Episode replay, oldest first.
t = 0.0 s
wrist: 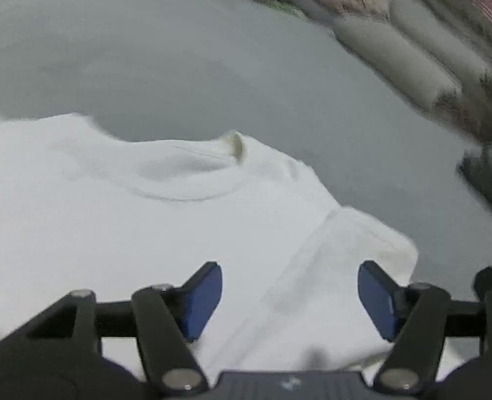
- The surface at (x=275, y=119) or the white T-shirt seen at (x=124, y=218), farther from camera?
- the surface at (x=275, y=119)
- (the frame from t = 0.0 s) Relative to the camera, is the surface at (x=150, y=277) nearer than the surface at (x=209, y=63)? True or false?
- true
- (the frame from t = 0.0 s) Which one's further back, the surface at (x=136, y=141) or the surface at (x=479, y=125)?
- the surface at (x=479, y=125)
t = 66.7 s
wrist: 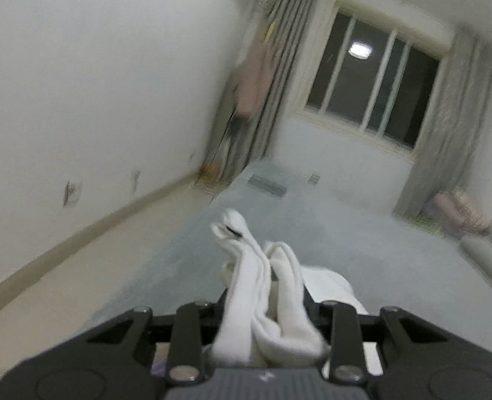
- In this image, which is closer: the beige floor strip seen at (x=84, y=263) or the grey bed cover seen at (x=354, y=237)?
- the grey bed cover
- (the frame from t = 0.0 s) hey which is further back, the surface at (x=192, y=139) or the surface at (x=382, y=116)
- the surface at (x=382, y=116)
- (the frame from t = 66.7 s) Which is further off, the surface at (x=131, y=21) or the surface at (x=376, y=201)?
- the surface at (x=376, y=201)
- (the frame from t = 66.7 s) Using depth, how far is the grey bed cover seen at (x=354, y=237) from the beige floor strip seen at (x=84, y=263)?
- about 1.256 m
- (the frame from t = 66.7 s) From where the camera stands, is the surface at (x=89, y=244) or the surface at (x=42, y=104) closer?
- the surface at (x=42, y=104)
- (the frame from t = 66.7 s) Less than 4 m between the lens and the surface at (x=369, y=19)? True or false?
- true
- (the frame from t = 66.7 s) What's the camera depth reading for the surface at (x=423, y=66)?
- about 2.379 m
